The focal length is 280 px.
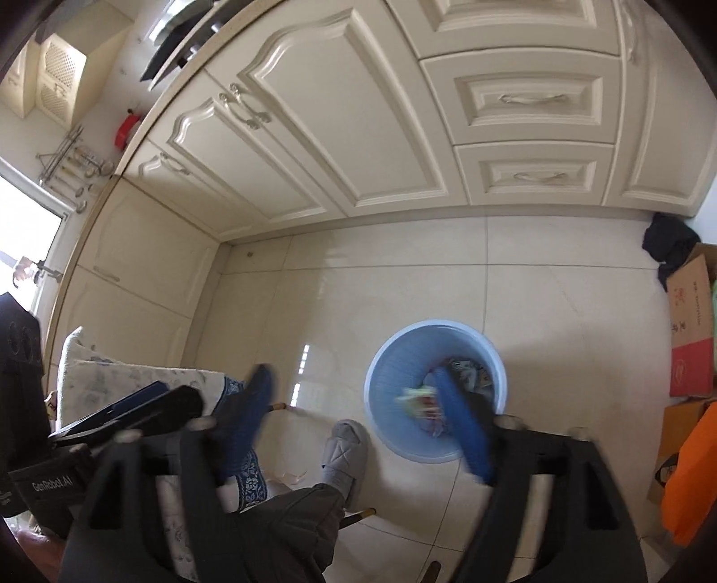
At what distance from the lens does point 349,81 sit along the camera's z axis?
426mm

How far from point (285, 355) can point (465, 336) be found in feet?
2.172

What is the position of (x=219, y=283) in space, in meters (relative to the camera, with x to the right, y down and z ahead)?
(-0.682, -0.059, 1.315)

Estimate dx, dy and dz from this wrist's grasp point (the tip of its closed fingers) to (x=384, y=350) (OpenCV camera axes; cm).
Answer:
(5.7, 6.3, 36.3)

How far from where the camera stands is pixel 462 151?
53.7 cm

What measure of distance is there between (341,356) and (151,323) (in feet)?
2.963

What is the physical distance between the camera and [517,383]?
557mm

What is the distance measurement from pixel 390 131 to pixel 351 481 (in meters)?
0.866

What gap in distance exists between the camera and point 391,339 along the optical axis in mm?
493

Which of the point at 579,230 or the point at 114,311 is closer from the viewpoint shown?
the point at 579,230

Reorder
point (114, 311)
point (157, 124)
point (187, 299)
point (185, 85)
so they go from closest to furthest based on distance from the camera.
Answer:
point (185, 85), point (157, 124), point (114, 311), point (187, 299)

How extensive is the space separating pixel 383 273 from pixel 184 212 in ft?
3.115

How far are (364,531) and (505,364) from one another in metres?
0.602

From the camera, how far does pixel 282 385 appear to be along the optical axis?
893mm

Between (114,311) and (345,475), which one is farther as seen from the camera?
(114,311)

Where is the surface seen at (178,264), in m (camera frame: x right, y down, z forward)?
(-0.827, -0.146, 1.130)

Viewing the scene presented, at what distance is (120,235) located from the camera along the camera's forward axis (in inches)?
33.66

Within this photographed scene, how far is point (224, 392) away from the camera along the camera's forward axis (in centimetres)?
41.7

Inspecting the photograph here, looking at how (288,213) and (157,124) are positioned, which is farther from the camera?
(288,213)

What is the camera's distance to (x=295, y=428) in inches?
31.86

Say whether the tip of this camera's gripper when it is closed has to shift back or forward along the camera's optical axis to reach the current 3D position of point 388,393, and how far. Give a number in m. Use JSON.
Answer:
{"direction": "forward", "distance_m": 0.387}

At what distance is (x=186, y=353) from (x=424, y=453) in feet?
4.008

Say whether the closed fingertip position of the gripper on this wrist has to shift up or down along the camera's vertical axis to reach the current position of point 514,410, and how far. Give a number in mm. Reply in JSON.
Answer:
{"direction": "down", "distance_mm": 239}

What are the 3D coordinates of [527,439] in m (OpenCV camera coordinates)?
(0.056, 0.046, 0.066)

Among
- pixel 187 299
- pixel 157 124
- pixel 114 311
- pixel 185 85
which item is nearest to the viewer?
pixel 185 85

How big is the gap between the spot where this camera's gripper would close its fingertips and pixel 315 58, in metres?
0.549

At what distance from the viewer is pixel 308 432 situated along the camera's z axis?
2.565 feet
